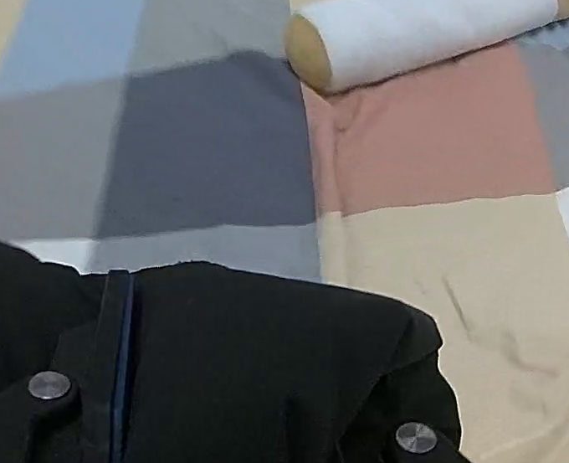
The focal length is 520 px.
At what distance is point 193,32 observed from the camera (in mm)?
480

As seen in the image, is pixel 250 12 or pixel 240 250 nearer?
pixel 240 250

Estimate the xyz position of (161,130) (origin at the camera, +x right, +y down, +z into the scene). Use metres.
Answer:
(-0.100, -0.083, 0.409)

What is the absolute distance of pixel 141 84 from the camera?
44.1cm

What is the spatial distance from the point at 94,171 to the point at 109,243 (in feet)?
0.240

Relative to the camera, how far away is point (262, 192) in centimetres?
37.4

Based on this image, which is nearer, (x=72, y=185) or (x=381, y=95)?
(x=72, y=185)

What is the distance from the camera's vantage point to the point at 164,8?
50.4 centimetres

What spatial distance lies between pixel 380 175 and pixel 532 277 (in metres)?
0.139

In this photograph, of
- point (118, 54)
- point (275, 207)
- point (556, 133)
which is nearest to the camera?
point (275, 207)

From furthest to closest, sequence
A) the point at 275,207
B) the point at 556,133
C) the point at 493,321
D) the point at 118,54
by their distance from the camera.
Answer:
the point at 118,54
the point at 556,133
the point at 275,207
the point at 493,321

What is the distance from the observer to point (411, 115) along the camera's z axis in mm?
416

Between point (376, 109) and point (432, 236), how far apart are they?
122 millimetres

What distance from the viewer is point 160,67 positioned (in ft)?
1.481

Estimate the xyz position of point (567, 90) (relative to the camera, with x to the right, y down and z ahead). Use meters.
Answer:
(0.291, -0.123, 0.445)

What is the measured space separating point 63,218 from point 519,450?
0.358 metres

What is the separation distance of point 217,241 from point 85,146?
0.495ft

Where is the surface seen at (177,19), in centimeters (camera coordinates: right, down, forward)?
(-10.5, -21.9, 49.3)

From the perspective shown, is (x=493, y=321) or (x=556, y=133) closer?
(x=493, y=321)

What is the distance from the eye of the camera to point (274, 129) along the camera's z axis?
1.316 ft

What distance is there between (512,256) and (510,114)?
144 millimetres

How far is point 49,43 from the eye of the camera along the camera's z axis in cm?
48.2

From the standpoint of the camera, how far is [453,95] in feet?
1.410
